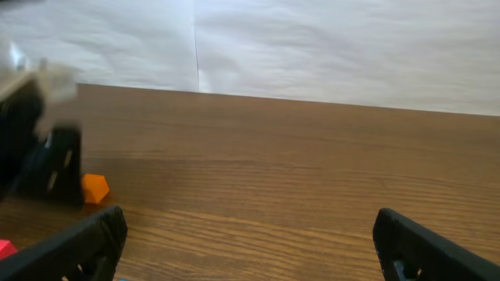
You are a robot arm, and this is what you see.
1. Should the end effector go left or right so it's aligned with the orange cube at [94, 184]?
Left, judging by the image.
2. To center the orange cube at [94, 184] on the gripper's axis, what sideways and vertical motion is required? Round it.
Move the gripper 8 in left and 5 in down.
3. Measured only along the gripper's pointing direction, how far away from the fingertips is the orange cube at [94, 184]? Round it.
7 in along the approach axis.
